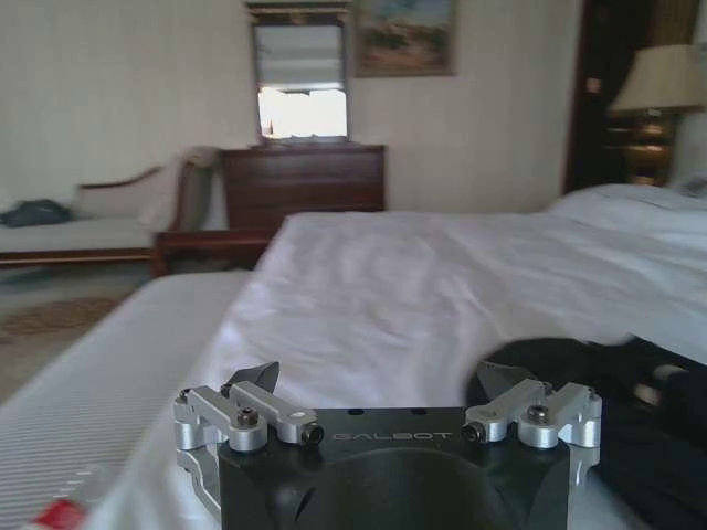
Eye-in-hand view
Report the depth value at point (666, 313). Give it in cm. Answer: about 66.4 cm
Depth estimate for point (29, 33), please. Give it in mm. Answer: about 3016 mm
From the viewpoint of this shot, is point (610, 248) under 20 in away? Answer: no
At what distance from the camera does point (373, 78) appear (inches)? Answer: about 128.6 in
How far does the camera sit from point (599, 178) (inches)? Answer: about 133.3 in
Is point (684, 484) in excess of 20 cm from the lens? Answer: yes
